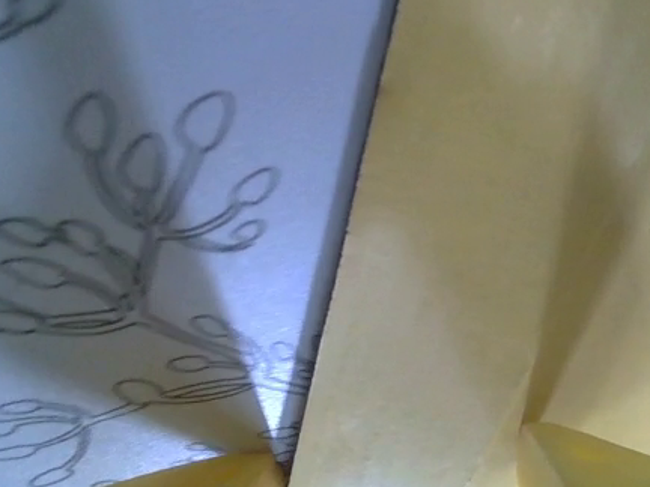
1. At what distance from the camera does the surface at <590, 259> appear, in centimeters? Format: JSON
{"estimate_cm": 7.1}
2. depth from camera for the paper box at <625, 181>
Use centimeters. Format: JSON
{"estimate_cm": 6.5}
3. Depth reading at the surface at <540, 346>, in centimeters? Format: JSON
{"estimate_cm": 7.8}
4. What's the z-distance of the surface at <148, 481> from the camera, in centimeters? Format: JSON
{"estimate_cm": 7.6}
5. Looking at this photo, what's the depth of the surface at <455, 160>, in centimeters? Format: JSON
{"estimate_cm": 6.0}
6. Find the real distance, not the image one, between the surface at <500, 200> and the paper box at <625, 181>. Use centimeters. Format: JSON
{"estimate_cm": 1.6}
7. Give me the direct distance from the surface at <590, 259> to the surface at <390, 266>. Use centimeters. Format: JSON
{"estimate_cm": 2.6}
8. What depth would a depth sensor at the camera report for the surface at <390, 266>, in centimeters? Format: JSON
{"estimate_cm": 6.7}
